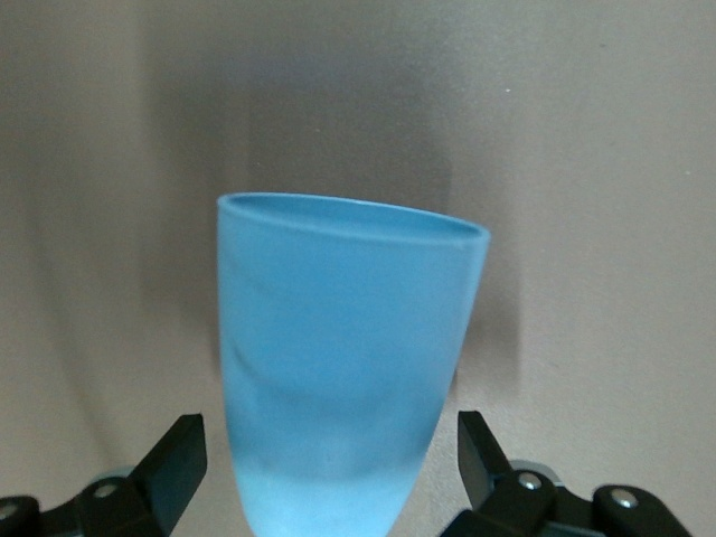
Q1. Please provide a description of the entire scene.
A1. A plain blue cup with a tapered shape stands out against a smooth, greyish-beige surface. Two black gripper fingers with visible metal screws extend into the view from the lower left and lower right. Soft shadows fall across the surface behind the cup.

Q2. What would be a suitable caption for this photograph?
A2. Blue cup between black gripper fingers

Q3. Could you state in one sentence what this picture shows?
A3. The picture shows a light blue tapered cup between the two black fingers of a gripper, against a plain greyish surface.

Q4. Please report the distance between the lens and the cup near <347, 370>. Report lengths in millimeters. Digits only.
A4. 135

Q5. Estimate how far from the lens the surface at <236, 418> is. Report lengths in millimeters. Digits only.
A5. 148

